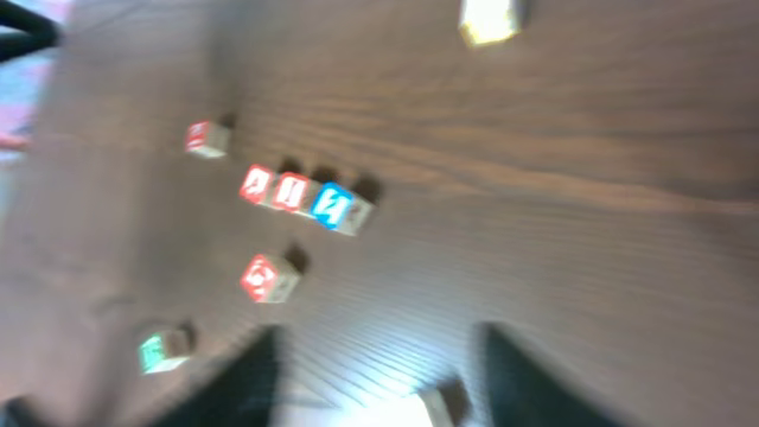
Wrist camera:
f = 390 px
What's the actual width across the cube near (x=269, y=279)?
[1] 41 millimetres
[2] 25 millimetres
Answer:
[1] 41 millimetres
From where this photo was taken, how far away is the cube near (x=269, y=279)?
[1] 150 millimetres
[2] 312 millimetres
[3] 73 millimetres
Answer:
[2] 312 millimetres
